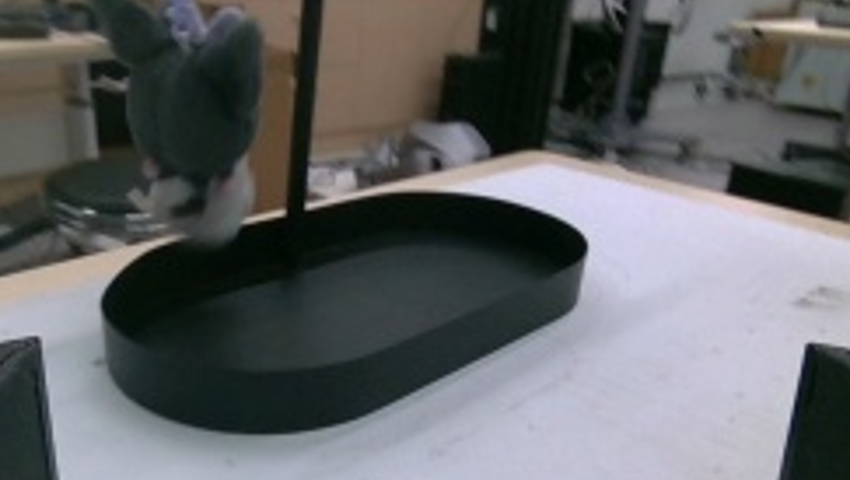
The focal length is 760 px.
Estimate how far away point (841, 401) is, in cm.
8.4
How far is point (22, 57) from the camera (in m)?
1.446
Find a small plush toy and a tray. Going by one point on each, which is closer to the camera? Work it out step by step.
Small plush toy: pixel (194, 71), depth ≈ 34.1 cm
Tray: pixel (274, 334), depth ≈ 40.5 cm
Depths: 34.1 < 40.5
Closer to the camera: small plush toy
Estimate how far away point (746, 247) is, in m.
0.593
